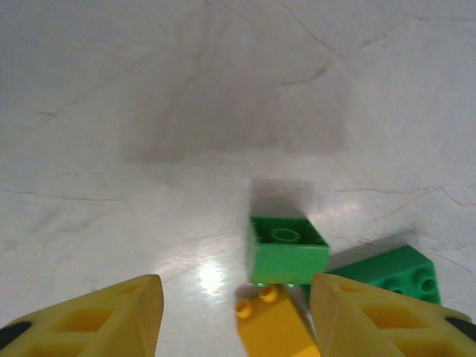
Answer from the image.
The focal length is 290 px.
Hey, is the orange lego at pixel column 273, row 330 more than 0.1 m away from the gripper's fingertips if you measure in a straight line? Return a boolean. false
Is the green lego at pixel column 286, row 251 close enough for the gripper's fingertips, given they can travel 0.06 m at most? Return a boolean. true
